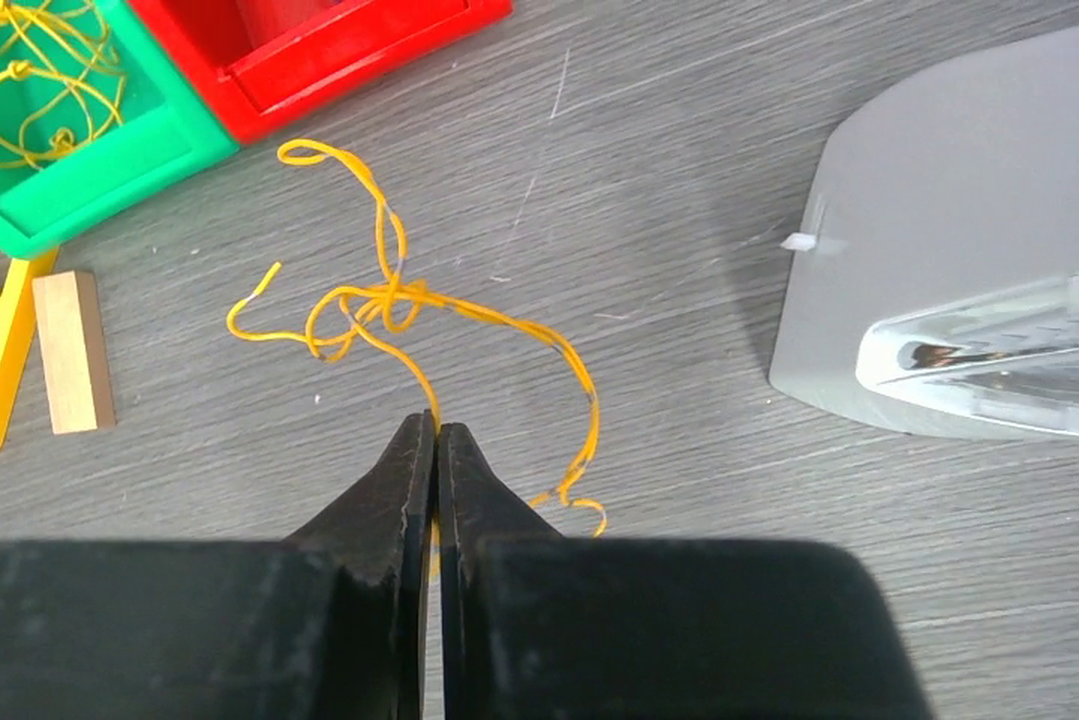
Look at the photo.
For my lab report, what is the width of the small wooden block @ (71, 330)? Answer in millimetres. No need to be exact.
~29 mm
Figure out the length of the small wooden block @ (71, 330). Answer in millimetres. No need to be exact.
~74 mm
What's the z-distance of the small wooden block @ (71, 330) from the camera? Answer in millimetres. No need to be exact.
~303 mm
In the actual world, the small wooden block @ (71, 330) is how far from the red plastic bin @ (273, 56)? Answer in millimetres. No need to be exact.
~163 mm
